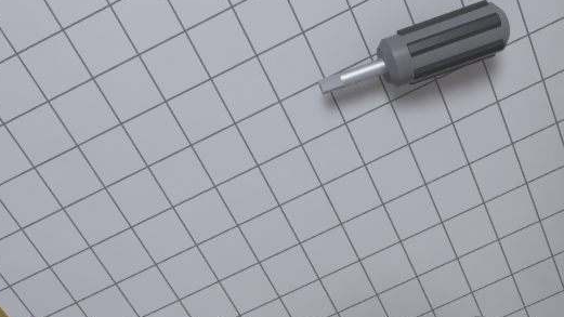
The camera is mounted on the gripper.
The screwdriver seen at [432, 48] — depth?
Looking through the camera, the screwdriver seen at [432, 48] is about 187 mm away.
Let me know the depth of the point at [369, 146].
The depth at the point at [369, 146] is 225 mm.
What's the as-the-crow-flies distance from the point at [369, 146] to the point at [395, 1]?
The segment joining the point at [369, 146] and the point at [395, 1] has a length of 71 mm.
